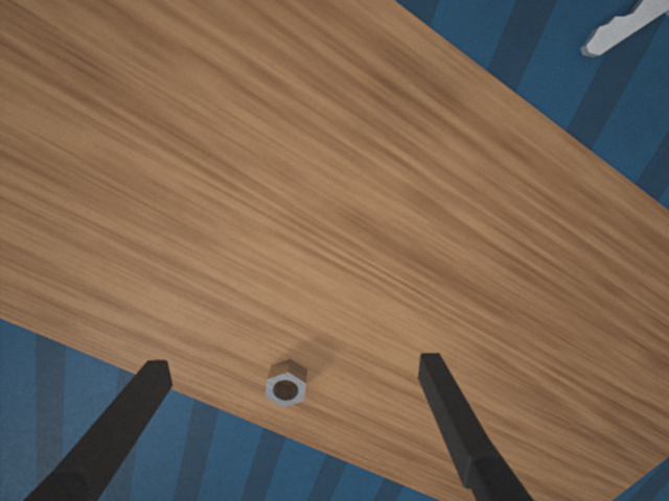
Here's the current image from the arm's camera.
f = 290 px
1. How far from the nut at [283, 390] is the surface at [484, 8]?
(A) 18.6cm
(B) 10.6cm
A
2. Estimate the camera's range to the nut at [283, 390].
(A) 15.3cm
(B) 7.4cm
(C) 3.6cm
A
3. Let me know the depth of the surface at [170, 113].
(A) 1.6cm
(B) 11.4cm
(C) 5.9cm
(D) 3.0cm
B
